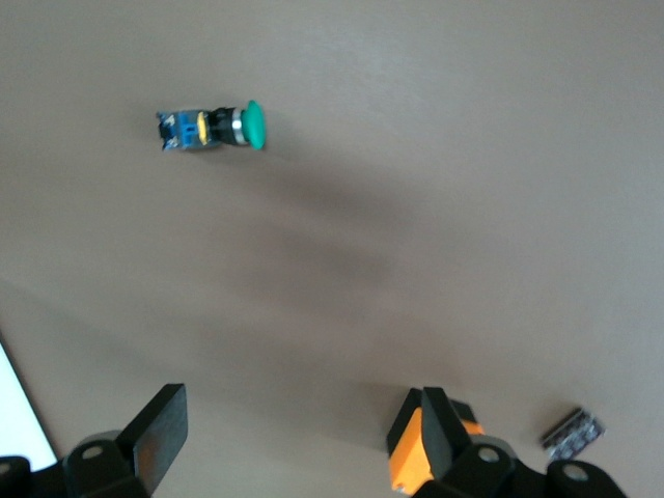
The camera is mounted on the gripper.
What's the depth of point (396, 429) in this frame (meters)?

0.431 m

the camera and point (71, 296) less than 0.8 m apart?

yes

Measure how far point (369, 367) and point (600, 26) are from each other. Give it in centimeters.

36.0 cm

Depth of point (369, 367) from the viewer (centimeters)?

41.8 cm

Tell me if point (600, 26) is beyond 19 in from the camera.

no

